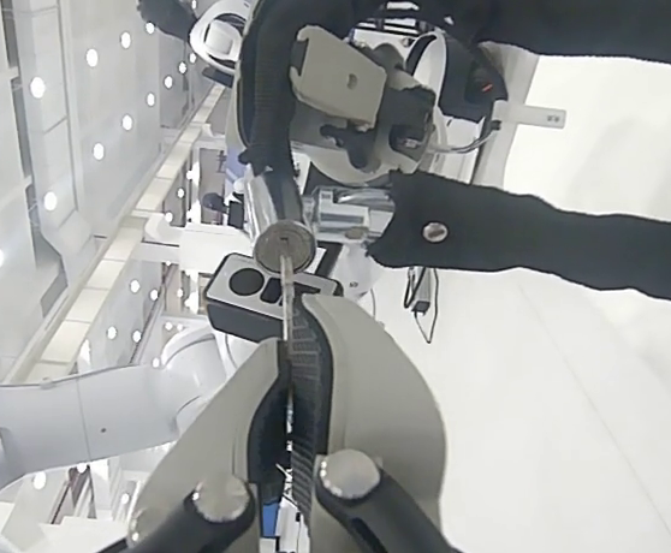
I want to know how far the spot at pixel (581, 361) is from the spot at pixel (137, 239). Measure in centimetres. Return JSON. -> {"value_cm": 544}
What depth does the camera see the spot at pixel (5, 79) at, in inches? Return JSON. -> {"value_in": 187}
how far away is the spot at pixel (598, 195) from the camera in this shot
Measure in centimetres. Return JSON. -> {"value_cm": 49}
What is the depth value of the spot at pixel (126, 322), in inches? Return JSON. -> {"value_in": 236}
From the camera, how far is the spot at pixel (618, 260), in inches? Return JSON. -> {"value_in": 9}
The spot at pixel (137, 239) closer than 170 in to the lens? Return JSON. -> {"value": false}
